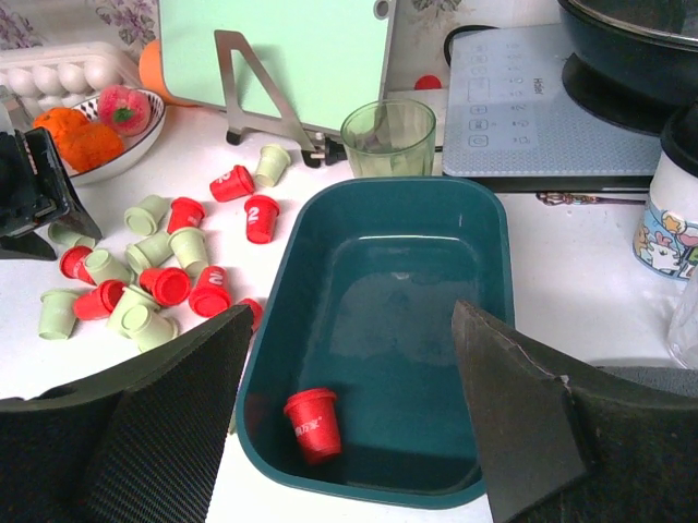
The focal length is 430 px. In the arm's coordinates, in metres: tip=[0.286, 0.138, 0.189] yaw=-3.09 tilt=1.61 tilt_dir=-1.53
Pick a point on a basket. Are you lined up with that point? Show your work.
Basket: pixel (273, 328)
Going straight down, the gripper lands at: (399, 469)
Offset right in the image ≈ -0.076 m
Offset up in the image ≈ 0.080 m
Image right, in the arm's axes = (cos(yaw), sin(yaw)) = (cos(-3.09), sin(-3.09)) = (-0.999, -0.052)
Image up, in the arm's axes = (-sin(yaw), cos(yaw)) = (0.052, -0.999)
Move = offset right × image right + offset up × image up = -0.076 × (-0.999, -0.052) + 0.080 × (0.052, -0.999) = (0.080, -0.076) m
New position = tip + move = (0.286, 0.138) + (0.080, -0.076) = (0.366, 0.062) m
Distance to move = √(0.080² + (-0.076)²) = 0.110 m
Lined up (within 0.02 m)? 0.110 ≥ 0.02, so no
